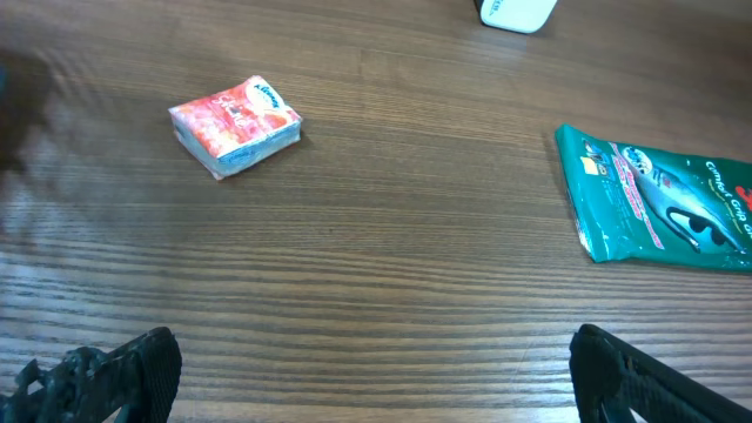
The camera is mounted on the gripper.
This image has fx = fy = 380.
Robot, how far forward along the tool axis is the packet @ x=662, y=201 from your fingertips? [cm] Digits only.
24.9

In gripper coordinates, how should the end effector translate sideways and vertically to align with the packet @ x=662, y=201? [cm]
right by 26.5, then down by 7.3

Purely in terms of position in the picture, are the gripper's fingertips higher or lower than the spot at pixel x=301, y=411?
higher

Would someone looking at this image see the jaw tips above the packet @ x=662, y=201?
no

